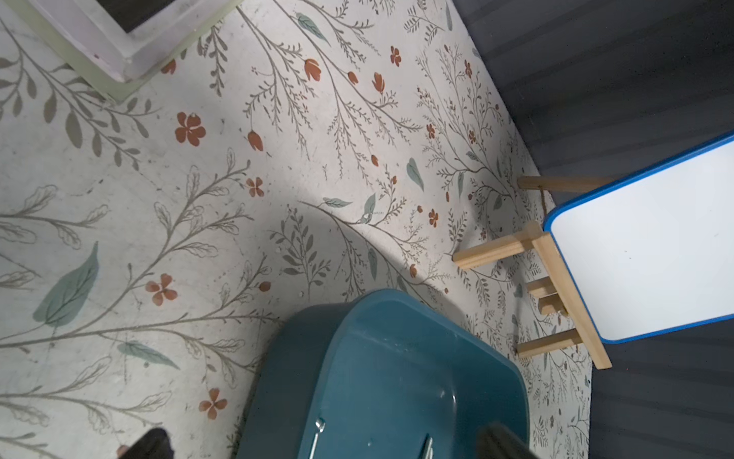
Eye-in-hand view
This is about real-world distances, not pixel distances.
Euclidean the spot at (504, 368)–the spot at (427, 34): 0.301 m.
straight-line distance the spot at (97, 29) to the spot at (656, 452): 0.898 m.
distance from camera to the spot at (656, 452): 0.642 m.
the spot at (111, 368) or the spot at (504, 368) in front: The spot at (111, 368).
the spot at (97, 29) distance from lens: 0.109 m.
the spot at (29, 236) observed depth: 0.117 m.
the spot at (179, 74) observed depth: 0.169 m.
the spot at (427, 34) distance to camera: 0.365 m.
